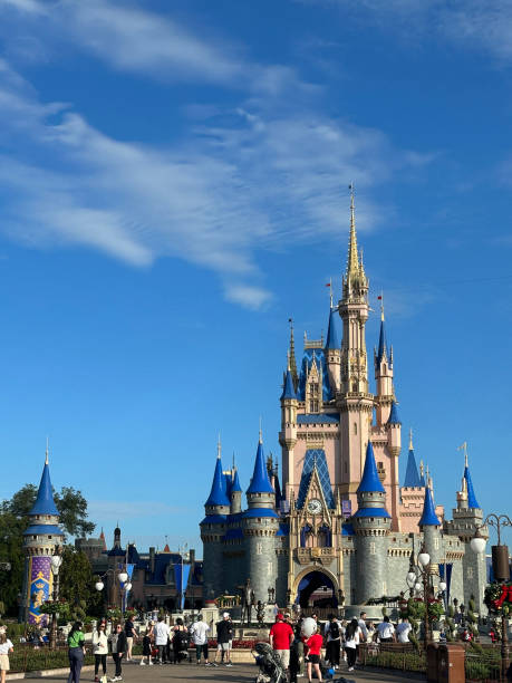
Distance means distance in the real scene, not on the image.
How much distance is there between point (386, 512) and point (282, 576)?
882 cm

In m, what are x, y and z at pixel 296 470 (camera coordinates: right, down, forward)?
(3.22, 10.34, 79.88)

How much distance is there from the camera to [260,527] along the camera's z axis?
71.9 metres

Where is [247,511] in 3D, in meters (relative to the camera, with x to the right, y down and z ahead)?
(-0.65, 12.46, 72.94)

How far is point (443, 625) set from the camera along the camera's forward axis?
3891 cm

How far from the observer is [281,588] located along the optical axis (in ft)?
235

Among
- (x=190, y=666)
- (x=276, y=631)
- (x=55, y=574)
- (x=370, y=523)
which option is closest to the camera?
(x=276, y=631)

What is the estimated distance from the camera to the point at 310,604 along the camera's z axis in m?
76.1

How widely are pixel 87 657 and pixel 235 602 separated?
40.9 meters

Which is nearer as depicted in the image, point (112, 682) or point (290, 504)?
point (112, 682)

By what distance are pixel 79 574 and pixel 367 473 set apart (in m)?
22.2

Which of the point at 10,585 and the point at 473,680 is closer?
the point at 473,680

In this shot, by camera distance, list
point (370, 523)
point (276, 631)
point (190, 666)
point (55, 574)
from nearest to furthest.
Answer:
1. point (276, 631)
2. point (190, 666)
3. point (55, 574)
4. point (370, 523)

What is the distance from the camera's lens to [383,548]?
234 feet

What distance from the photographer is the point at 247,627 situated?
49406mm

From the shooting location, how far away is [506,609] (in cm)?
2202

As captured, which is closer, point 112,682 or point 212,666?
point 112,682

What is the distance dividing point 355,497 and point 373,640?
42.6m

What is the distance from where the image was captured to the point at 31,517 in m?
68.2

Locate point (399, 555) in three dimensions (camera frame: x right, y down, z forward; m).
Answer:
(10.67, 15.84, 73.81)

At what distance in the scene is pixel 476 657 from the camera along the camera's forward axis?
2466cm

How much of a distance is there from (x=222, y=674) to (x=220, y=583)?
174ft

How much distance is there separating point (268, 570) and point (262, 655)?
173ft
